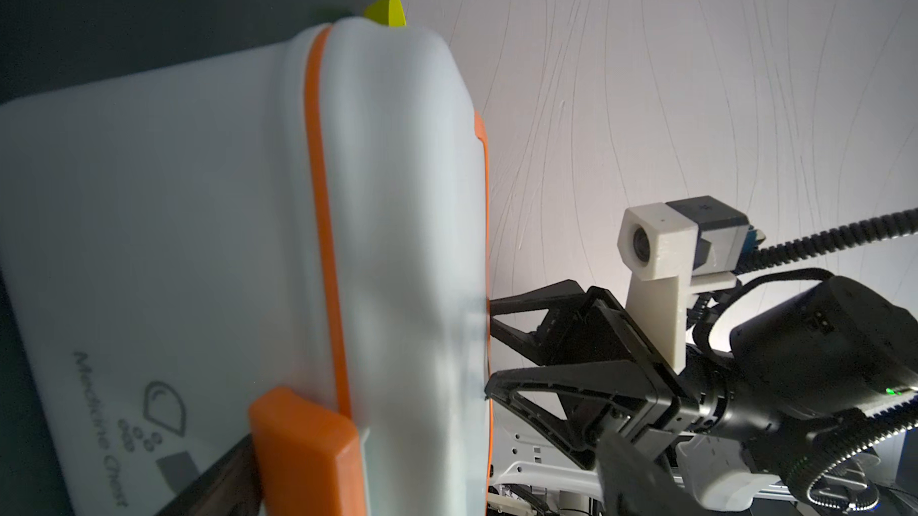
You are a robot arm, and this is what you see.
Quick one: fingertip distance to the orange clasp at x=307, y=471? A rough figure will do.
0.03 m.

